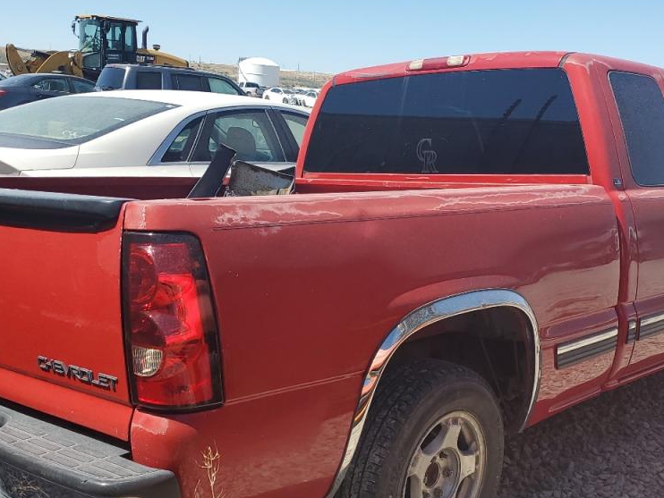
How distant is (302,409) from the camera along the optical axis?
2284 mm

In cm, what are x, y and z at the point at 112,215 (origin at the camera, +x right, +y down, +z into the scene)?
(-57, -8, 209)

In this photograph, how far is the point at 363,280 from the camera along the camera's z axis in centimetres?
236

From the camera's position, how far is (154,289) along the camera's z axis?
2031 millimetres

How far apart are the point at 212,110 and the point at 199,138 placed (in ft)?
0.95

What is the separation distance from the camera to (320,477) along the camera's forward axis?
2410 mm

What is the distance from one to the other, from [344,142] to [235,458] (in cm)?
257

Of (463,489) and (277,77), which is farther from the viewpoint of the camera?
(277,77)

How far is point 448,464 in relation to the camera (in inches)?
112

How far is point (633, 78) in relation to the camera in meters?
3.86

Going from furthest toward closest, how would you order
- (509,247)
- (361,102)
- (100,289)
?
(361,102) > (509,247) > (100,289)

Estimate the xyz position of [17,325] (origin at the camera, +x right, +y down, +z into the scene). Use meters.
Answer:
(-0.93, 0.23, 2.37)

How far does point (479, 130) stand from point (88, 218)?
7.39ft

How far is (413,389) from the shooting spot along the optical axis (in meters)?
2.62

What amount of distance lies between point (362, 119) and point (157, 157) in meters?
2.49

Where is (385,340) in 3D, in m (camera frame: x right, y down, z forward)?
(0.17, 0.29, 2.45)

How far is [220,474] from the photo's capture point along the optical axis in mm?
2138

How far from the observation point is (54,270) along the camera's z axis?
2.23 metres

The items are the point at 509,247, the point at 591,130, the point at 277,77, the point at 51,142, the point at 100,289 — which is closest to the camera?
the point at 100,289

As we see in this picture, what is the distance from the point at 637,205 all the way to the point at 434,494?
162 cm

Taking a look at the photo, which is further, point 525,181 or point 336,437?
point 525,181

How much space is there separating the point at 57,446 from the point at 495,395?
175 cm

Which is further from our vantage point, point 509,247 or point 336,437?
point 509,247
